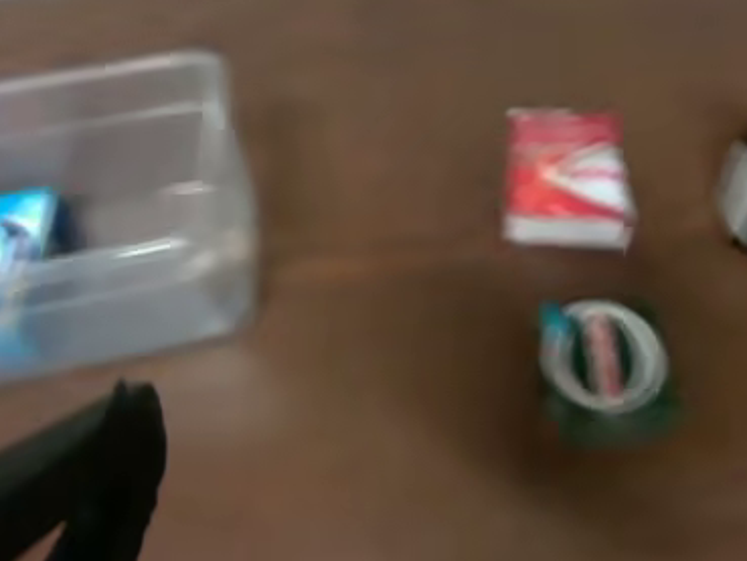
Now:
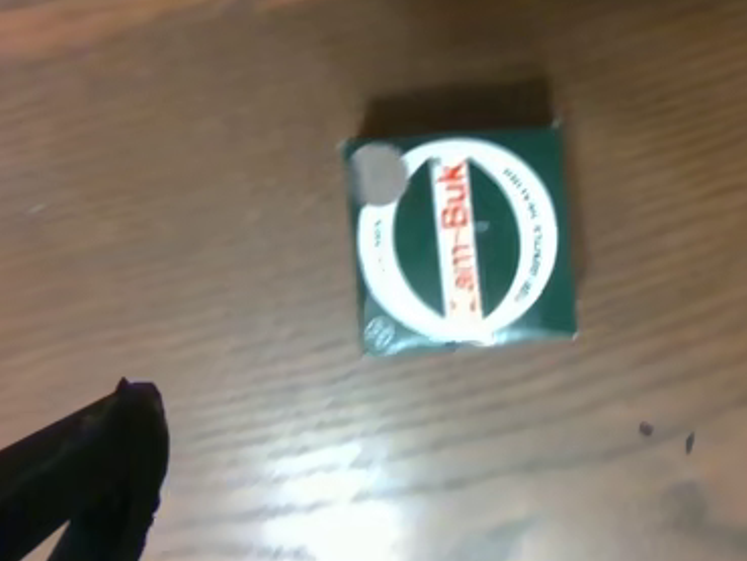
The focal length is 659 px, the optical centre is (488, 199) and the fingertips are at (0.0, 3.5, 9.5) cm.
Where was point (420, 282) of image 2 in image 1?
[579, 373]
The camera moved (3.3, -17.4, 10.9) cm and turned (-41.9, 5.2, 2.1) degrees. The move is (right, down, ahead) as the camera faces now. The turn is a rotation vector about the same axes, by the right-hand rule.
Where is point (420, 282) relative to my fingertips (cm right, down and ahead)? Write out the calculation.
Same point in image 1: (579, 373)
Lens distortion: small
With the camera's turn undone = (579, 373) rotated by (41.9, -5.2, -2.1) degrees = (518, -141)
Disparity in y = -141 - 282 = -423 px
Pixels from centre = -141 - 199 = -340 px
Depth = (focal length · move down - pixels from centre · move ahead) / disparity = (659 · (-17.4) - (-340) · 10.9) / (-423) = (-11466.6 - (-3706)) / (-423) = -7760.6 / (-423) = 18.3 cm
Right of the camera = (x - centre x) · depth / focal length = (420 - 488) · 18.3 / 659 = -1.9 cm
Down from the camera = (y - centre y) · depth / focal length = (282 - 199) · 18.3 / 659 = 2.3 cm
From the fingertips = (right, down, depth) - fingertips = (-1.9, 2.3, 18.3) - (0.0, 3.5, 9.5) = (-1.9, -1.2, 8.8) cm
Would the fingertips close on that exact spot? no
